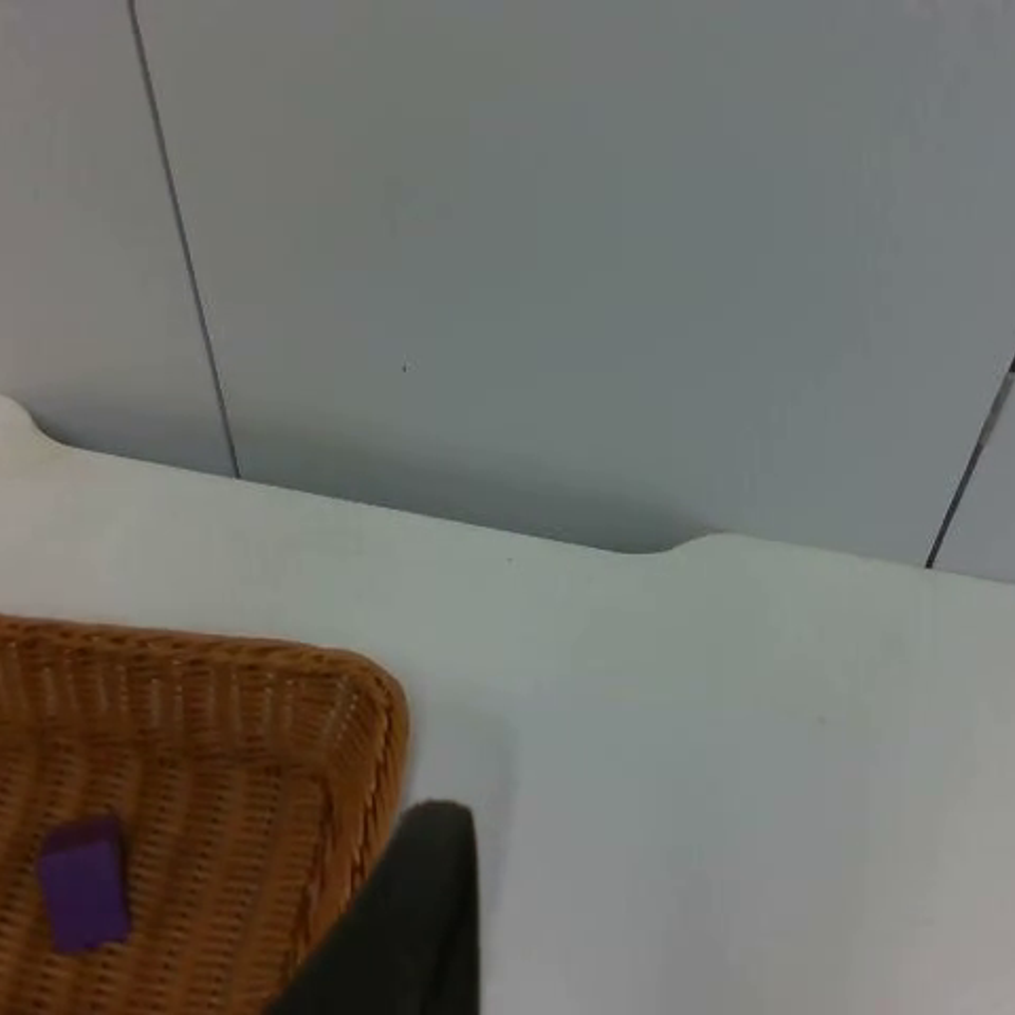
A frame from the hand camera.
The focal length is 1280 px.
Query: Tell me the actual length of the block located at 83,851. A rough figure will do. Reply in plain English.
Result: Somewhere around 5cm.
